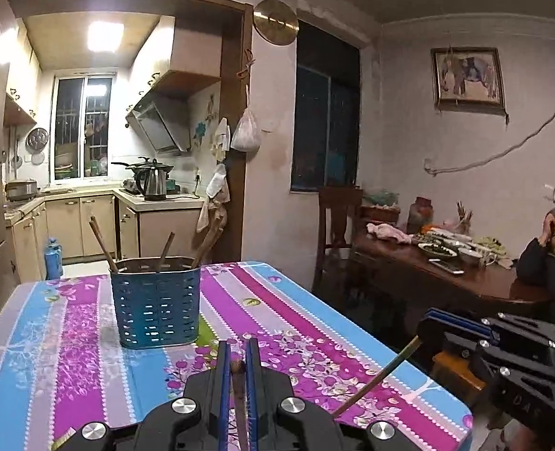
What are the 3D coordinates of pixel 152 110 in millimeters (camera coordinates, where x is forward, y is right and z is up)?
(2254, -1033, 1043)

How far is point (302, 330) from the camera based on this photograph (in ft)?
1.85

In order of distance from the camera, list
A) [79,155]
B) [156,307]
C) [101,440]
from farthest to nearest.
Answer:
1. [79,155]
2. [156,307]
3. [101,440]

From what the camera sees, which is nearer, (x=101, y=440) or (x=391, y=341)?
(x=101, y=440)

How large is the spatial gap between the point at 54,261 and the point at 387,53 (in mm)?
3702

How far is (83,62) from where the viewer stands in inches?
96.69

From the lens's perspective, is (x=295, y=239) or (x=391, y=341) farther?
(x=295, y=239)

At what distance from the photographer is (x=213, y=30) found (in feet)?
5.55

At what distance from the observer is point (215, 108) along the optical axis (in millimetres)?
1954

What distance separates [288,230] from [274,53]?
1.23 meters

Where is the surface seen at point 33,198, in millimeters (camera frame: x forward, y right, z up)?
(2204, -2421, 386)

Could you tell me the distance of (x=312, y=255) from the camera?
224.7cm

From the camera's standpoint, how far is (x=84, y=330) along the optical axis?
1.459ft

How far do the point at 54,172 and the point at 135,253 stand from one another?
210.0 cm

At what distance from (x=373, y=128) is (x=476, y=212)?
1153 millimetres

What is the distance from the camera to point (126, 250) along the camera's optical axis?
2205 millimetres

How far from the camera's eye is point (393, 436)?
0.06 metres

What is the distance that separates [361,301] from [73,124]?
3694 mm

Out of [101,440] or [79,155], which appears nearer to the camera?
[101,440]

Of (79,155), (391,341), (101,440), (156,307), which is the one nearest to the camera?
(101,440)

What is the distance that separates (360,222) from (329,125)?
2.620ft

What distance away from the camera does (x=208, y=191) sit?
5.856ft

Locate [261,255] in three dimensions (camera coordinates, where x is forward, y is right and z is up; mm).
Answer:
(1929, -106, -201)
